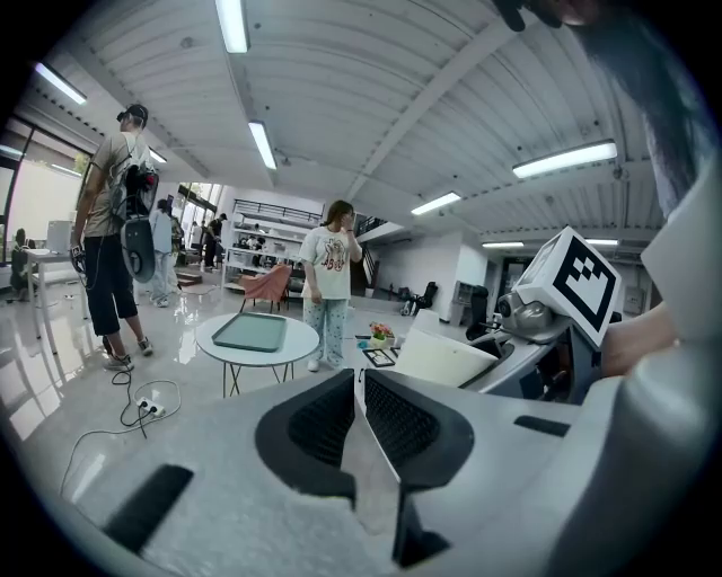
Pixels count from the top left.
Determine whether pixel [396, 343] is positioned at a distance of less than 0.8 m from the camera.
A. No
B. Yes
A. No
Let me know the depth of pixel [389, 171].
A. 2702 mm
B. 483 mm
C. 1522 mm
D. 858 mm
A. 2702 mm
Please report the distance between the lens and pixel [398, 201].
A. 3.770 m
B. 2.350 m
A. 3.770 m
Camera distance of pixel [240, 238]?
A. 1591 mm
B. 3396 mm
B. 3396 mm
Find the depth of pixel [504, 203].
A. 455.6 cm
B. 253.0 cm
B. 253.0 cm
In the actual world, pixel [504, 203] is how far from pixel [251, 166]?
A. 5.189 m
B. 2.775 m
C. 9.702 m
A. 5.189 m
